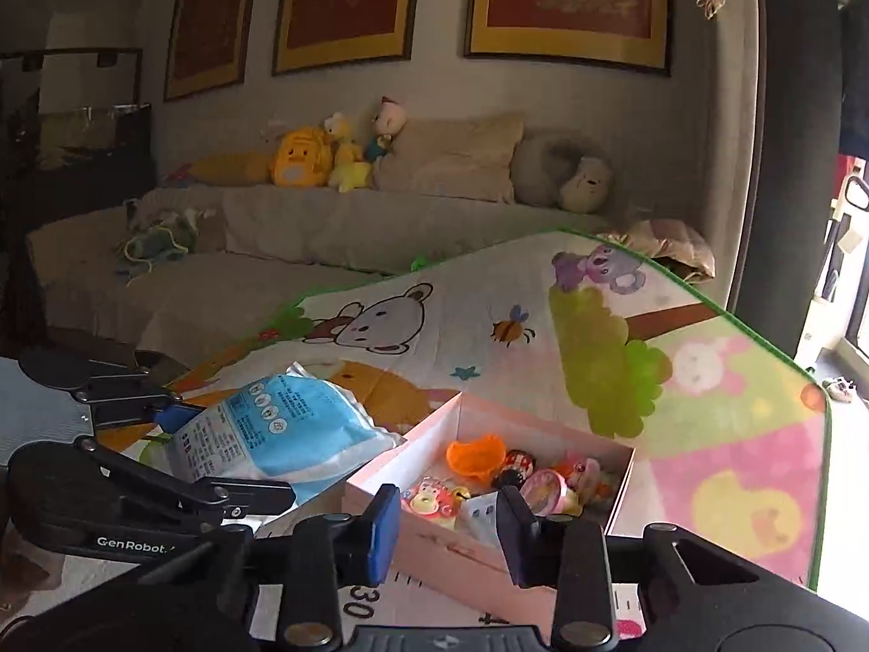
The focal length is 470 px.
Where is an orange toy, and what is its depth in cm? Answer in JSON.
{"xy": [476, 460], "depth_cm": 48.0}
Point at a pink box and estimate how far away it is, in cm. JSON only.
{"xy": [459, 565], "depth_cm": 32.2}
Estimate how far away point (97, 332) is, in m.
1.354
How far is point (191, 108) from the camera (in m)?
1.887
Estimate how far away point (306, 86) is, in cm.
161.4
